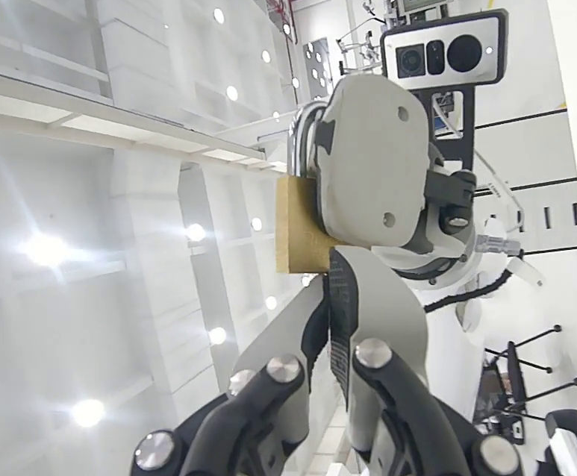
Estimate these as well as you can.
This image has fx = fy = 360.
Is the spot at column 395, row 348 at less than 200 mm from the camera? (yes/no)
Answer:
Yes
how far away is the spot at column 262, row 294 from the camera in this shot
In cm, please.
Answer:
It's 509.5 cm away.
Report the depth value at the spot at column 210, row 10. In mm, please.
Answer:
About 4770 mm.
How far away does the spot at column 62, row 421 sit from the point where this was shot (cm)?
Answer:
Close to 299.9 cm.
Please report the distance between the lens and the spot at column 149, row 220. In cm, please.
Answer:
Its depth is about 380.9 cm.
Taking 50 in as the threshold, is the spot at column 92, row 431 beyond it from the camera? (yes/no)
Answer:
Yes
